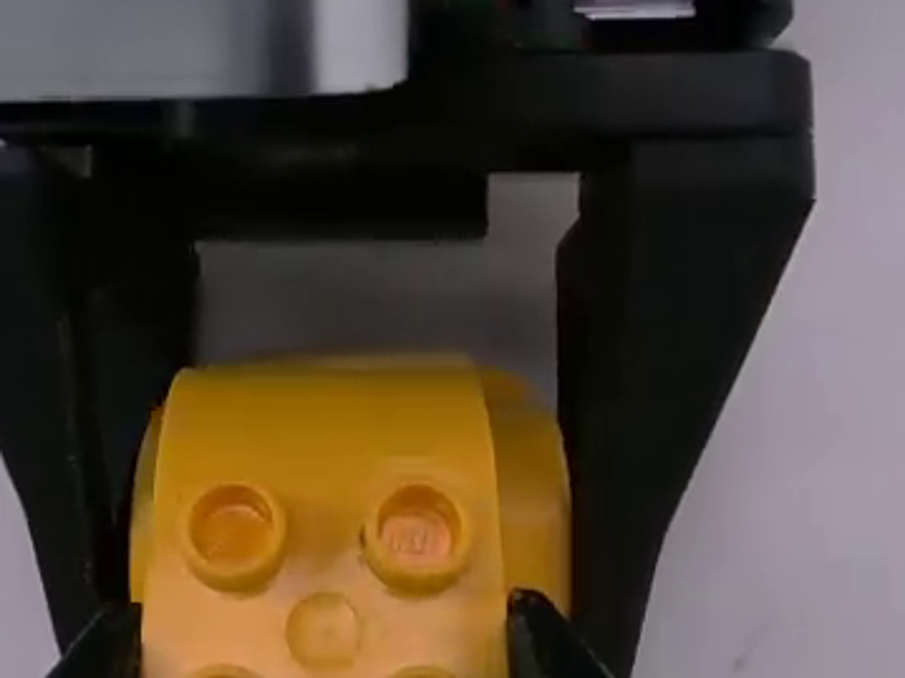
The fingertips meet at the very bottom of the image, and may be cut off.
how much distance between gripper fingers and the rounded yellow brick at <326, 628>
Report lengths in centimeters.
1.2
